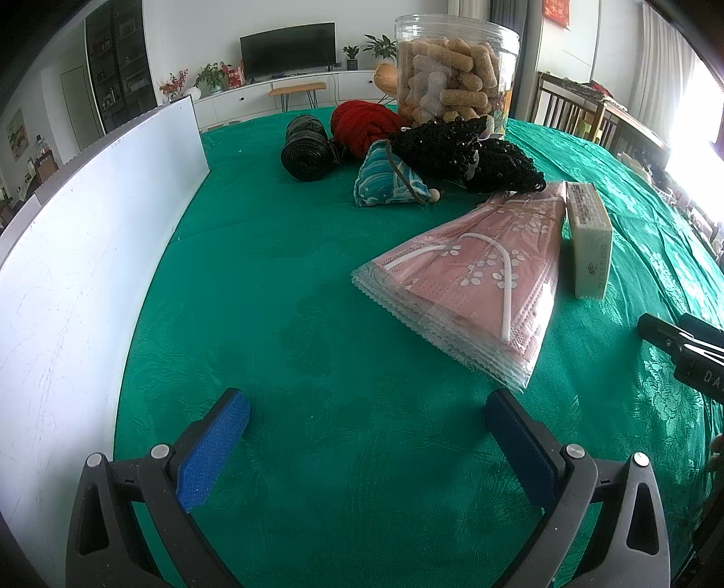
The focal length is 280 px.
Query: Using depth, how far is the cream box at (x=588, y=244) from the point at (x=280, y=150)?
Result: 0.284 m
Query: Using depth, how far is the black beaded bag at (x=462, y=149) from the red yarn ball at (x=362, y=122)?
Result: 0.091 m
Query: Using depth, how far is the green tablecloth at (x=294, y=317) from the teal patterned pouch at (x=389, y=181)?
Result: 0.101 m
